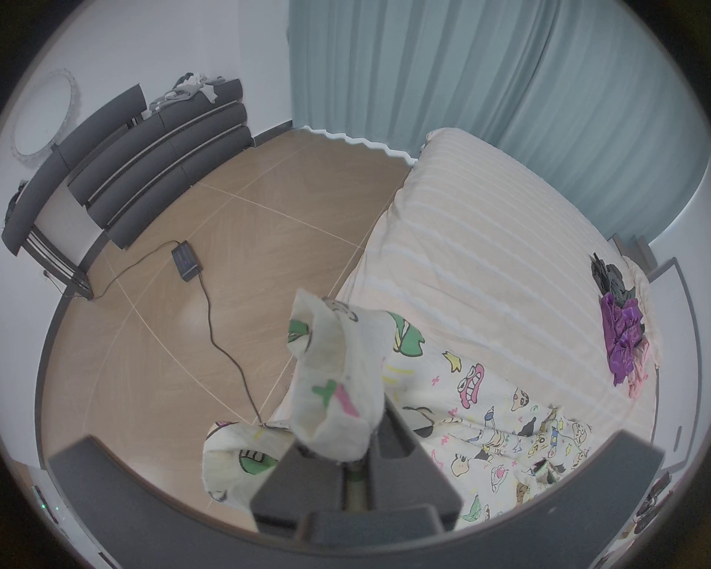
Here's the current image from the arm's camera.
Prompt: Checking: how far is point (363, 208) from my camera right now?
Response: I'd estimate 96.9 centimeters.

Prompt: the depth at point (501, 253)?
Response: 34.4 centimeters, roughly.

Prompt: Estimate the distance between the camera and point (224, 290).
Response: I'd say 68.0 centimeters.

Prompt: What's the as-the-crow-flies distance from point (351, 123) to point (363, 208)?
Response: The distance is about 94.5 centimeters.

